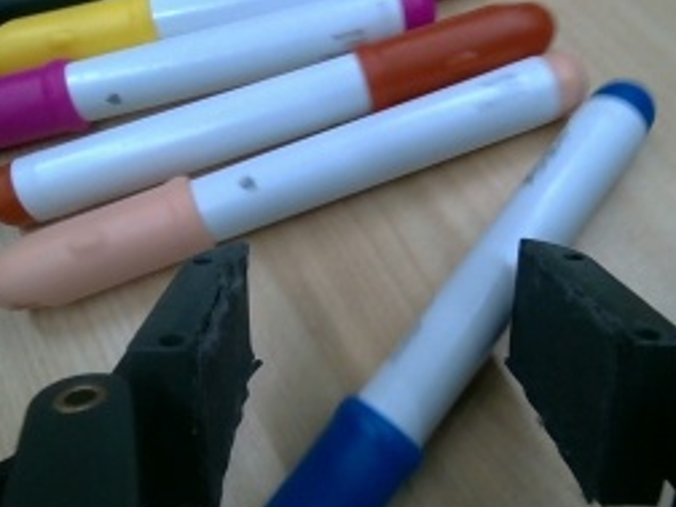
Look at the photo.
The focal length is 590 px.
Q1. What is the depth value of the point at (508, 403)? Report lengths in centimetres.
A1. 11

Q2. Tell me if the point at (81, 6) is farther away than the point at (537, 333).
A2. yes

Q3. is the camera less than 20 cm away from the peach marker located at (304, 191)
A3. yes

